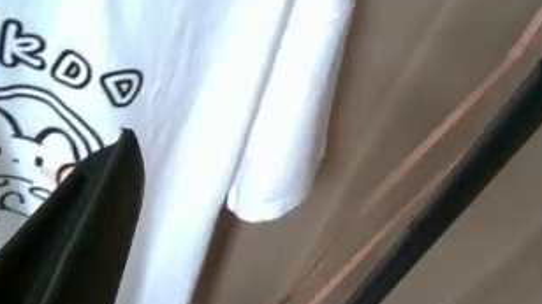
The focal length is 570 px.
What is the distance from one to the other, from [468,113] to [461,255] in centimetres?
17.0

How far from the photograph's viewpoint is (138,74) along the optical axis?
50.9cm

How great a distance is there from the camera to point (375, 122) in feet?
1.99

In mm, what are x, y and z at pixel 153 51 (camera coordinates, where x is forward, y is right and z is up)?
(498, -99, 85)

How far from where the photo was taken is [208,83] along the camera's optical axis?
53.1cm

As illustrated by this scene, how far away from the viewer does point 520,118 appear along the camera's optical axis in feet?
0.94

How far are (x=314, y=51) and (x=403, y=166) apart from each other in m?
0.18

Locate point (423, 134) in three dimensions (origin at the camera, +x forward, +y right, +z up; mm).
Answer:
(577, 157, 18)

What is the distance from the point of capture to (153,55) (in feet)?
1.64

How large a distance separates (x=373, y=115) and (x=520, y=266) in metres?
0.22

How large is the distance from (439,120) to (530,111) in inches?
10.70

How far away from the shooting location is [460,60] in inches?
19.83

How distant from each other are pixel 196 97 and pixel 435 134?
0.780ft

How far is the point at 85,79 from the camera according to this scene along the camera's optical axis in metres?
0.50

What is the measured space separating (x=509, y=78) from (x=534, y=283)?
22.0 centimetres

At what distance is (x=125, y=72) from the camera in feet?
1.66

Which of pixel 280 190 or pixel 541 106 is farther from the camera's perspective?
pixel 280 190

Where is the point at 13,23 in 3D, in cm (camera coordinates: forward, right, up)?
(45.8, -19.8, 9.9)

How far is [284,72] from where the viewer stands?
1.733 ft

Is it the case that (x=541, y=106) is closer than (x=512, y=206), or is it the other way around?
(x=541, y=106)
